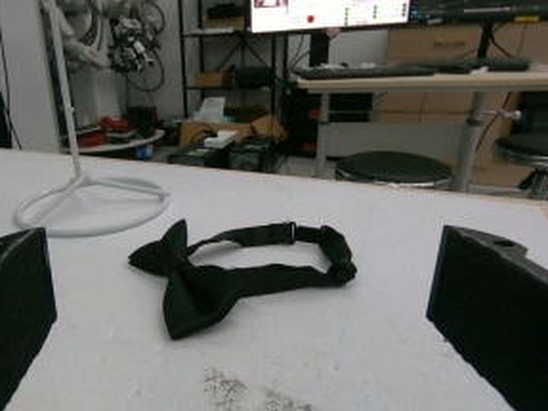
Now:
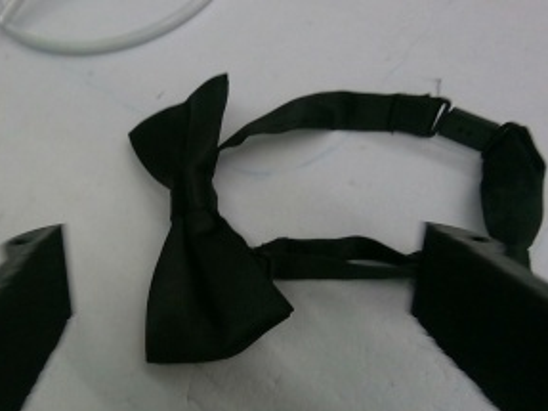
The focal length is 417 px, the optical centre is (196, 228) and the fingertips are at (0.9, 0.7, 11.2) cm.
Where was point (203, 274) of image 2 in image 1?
[196, 286]
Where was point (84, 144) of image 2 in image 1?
[97, 267]
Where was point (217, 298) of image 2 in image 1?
[207, 291]
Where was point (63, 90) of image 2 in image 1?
[77, 250]
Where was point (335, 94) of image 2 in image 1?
[240, 229]
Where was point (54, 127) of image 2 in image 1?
[74, 263]
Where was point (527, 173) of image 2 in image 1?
[336, 239]
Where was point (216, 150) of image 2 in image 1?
[186, 250]
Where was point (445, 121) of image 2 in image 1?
[297, 233]
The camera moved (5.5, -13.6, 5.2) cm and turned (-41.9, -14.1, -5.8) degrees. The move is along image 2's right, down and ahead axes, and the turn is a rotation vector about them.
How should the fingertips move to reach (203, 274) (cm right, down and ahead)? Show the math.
Match in image 1: (196, 286)
Lens distortion: small
Corrected for the turn = (196, 286) rotated by (41.9, 14.1, 5.8) degrees = (328, -52)
Disparity in y = -52 - 274 = -326 px
Pixels from centre = -52 - 228 = -280 px
Depth = (focal length · move down - pixels from centre · move ahead) / disparity = (417 · (-13.6) - (-280) · 5.2) / (-326) = (-5671.2 - (-1456)) / (-326) = -4215.2 / (-326) = 12.9 cm
Right of the camera = (x - centre x) · depth / focal length = (203 - 196) · 12.9 / 417 = 0.2 cm
Down from the camera = (y - centre y) · depth / focal length = (274 - 228) · 12.9 / 417 = 1.4 cm
Offset = (right, down, depth) - fingertips = (0.2, 1.4, 12.9) - (0.9, 0.7, 11.2) = (-0.7, 0.7, 1.7) cm
If I closed now, would that point be between the fingertips? maybe
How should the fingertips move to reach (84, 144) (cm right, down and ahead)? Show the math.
Match in image 1: (97, 267)
Lens distortion: small
Corrected for the turn = (97, 267) rotated by (41.9, 14.1, 5.8) degrees = (210, -86)
Disparity in y = -86 - 144 = -230 px
Pixels from centre = -86 - 228 = -314 px
Depth = (focal length · move down - pixels from centre · move ahead) / disparity = (417 · (-13.6) - (-314) · 5.2) / (-230) = (-5671.2 - (-1632.8)) / (-230) = -4038.4 / (-230) = 17.6 cm
Right of the camera = (x - centre x) · depth / focal length = (84 - 196) · 17.6 / 417 = -4.7 cm
Down from the camera = (y - centre y) · depth / focal length = (144 - 228) · 17.6 / 417 = -3.5 cm
Offset = (right, down, depth) - fingertips = (-4.7, -3.5, 17.6) - (0.9, 0.7, 11.2) = (-5.6, -4.2, 6.4) cm
If I closed now, would that point be between the fingertips? no
